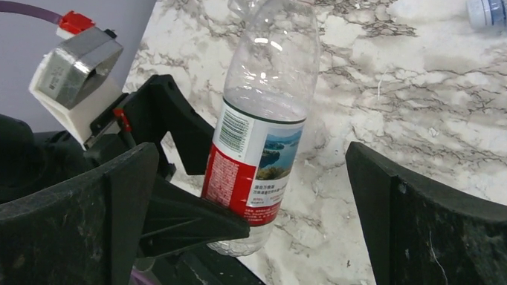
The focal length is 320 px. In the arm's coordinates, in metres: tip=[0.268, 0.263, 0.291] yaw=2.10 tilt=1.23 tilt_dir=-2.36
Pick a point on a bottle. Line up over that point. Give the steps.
Bottle: at (274, 66)
Spot straight below the gripper: (395, 176)
Offset right in the picture ≈ -0.015 m
Offset up in the picture ≈ 0.061 m
Picture right, in the arm's axes = (cos(yaw), sin(yaw)) = (cos(2.10), sin(2.10)) = (-0.505, 0.863)
Picture up, in the arm's axes = (-sin(yaw), cos(yaw)) = (-0.863, -0.505)
Move = offset right × picture right + offset up × picture up = -0.015 × (-0.505, 0.863) + 0.061 × (-0.863, -0.505) = (-0.045, -0.044) m
New position = tip + move = (0.268, 0.263) + (-0.045, -0.044) = (0.223, 0.219) m
Distance to move = √((-0.045)² + (-0.044)²) = 0.063 m
Lined up before moving (within 0.02 m)? 0.063 ≥ 0.02, so no
